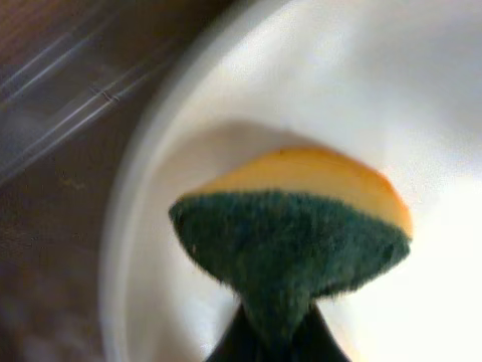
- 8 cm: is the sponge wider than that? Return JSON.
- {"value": false}
